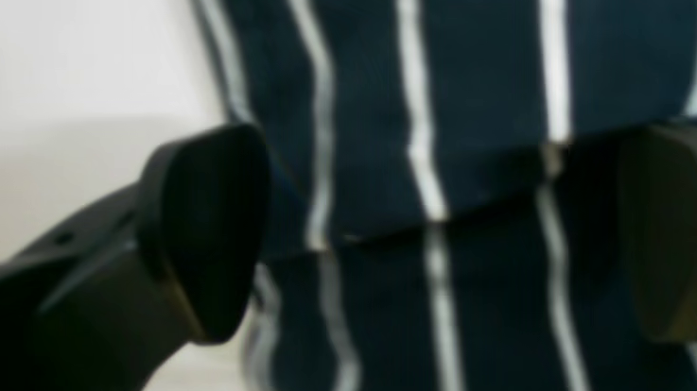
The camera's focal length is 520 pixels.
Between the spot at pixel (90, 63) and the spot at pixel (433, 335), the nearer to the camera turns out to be the spot at pixel (433, 335).
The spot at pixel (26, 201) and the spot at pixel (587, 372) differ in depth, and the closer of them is the spot at pixel (587, 372).
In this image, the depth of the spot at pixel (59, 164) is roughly eighteen centimetres.
